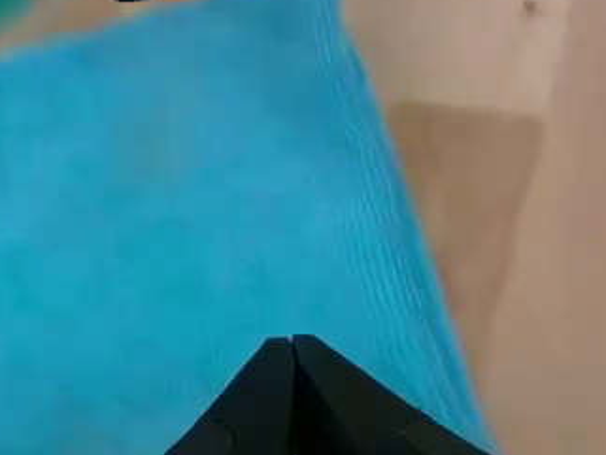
Which object has the greater depth, pixel x=531, y=335 or pixel x=0, y=68? Reply in plain English. Answer: Pixel x=0, y=68 is further away.
Is pixel x=102, y=25 more remote from the camera than pixel x=168, y=95? Answer yes or no. Answer: Yes.
Is it pixel x=580, y=306 or pixel x=155, y=146 that's farther from the camera? Reply in plain English. Answer: Pixel x=155, y=146, it's more distant.
Taking 6 cm as the threshold, is pixel x=246, y=384 beyond it from the camera? Answer yes or no. Answer: Yes.
need distance pixel x=168, y=95 to pixel x=0, y=68
(Unit: cm) Reply in plain English. Answer: 8.6 cm
Tell me how far it is between pixel x=580, y=306 and pixel x=246, y=384. (Unit: cm) Reply in plain English. Answer: Roughly 11.0 cm in a straight line.
